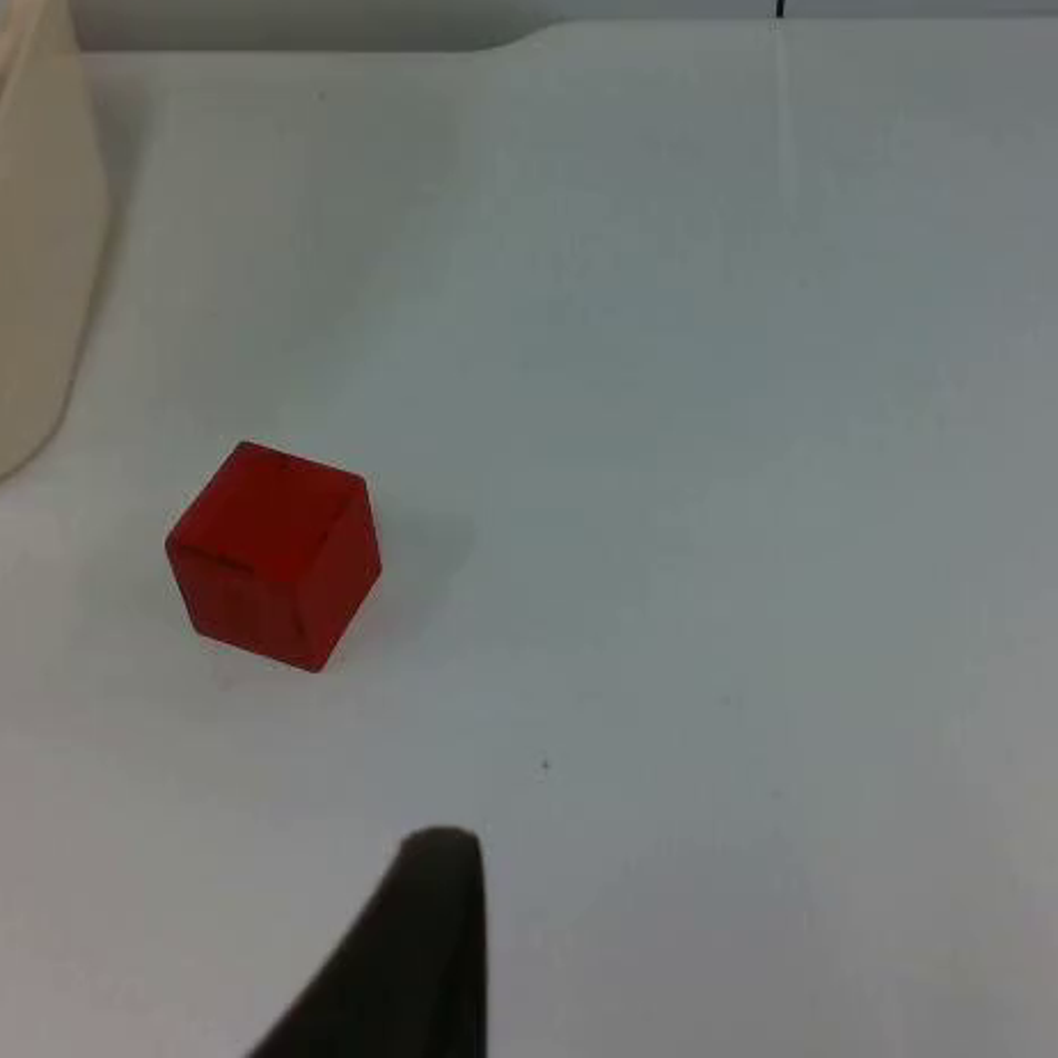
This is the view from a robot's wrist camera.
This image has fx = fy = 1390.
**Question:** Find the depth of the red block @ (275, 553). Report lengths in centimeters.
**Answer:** Around 42.3 cm

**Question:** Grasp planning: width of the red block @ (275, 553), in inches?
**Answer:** Around 2.6 in

